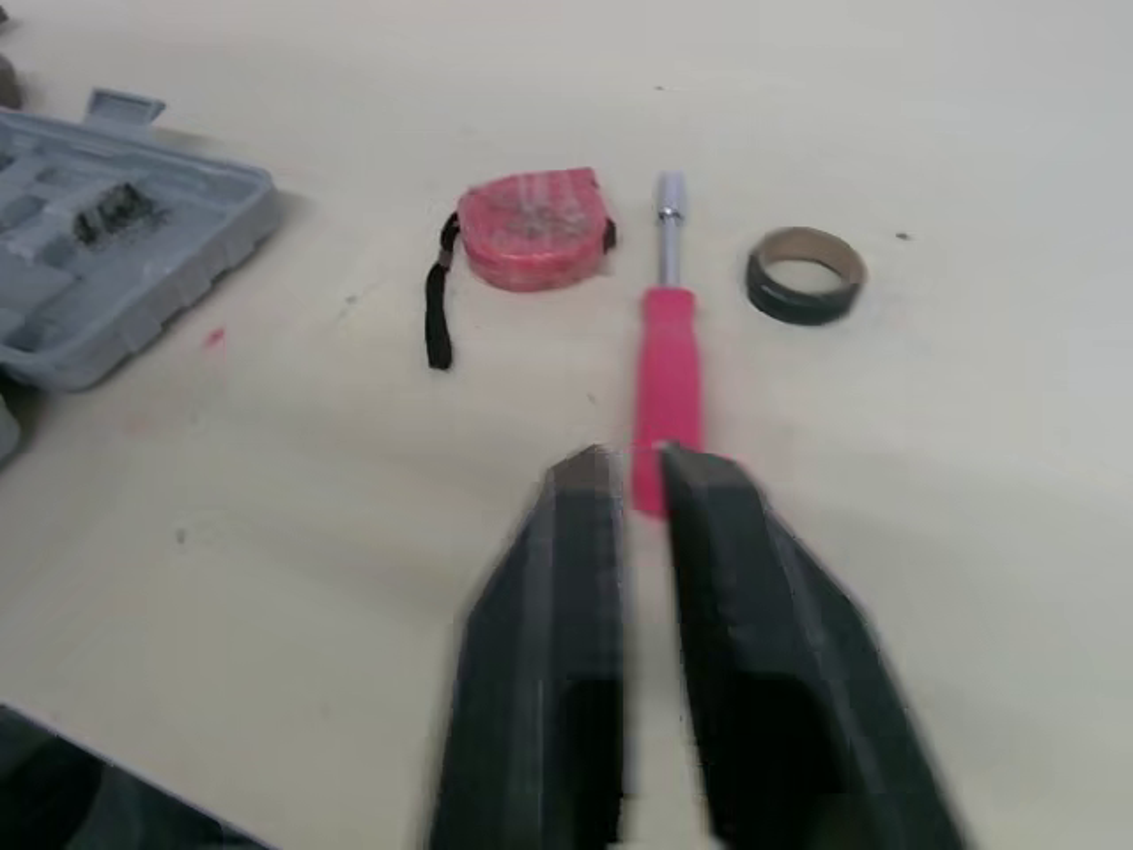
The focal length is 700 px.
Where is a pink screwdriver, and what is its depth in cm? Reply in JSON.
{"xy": [666, 367], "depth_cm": 22.9}
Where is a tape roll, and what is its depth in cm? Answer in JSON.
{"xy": [788, 305], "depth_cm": 25.0}
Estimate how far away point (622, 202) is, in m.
0.316
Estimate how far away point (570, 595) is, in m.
0.065
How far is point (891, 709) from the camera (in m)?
0.061
